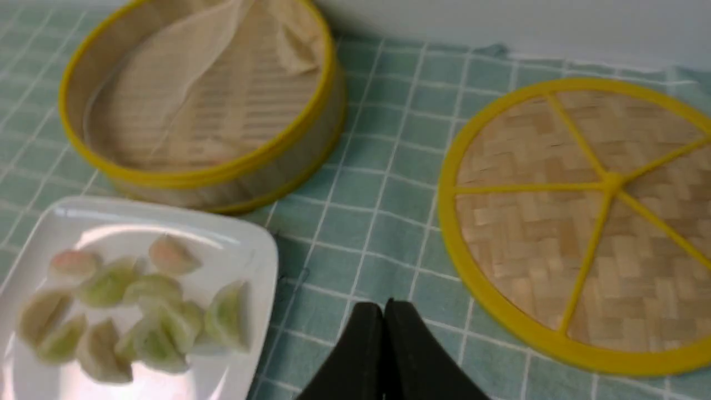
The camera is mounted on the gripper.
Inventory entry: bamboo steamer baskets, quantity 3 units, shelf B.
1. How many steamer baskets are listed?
The entry lists 3 units.
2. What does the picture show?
A dark gripper tip is over a checked cloth with a pale plate of dumpling-like pieces, an open round basket, and a woven round lid.
3. What depth would a depth sensor at the camera report for pixel (144, 228) in m? Roughly is fine. Use a full sentence.
The distance between the camera and pixel (144, 228) comes out to 0.44 metres.
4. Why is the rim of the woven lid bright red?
The rim of the woven lid is yellow, not red.
